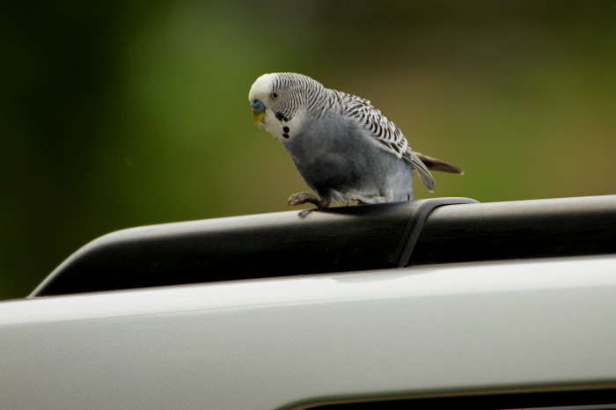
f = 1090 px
- how much deeper in the frame is the point at [341, 168] than the point at [521, 316]
No need to be exact.
- 24cm
- Could you estimate how far the budgerigar near [338, 142] is from the camera? No need to be exact.
- 60cm
- Say which is nearer to the lens: the point at [182, 306] or the point at [303, 103].
- the point at [182, 306]
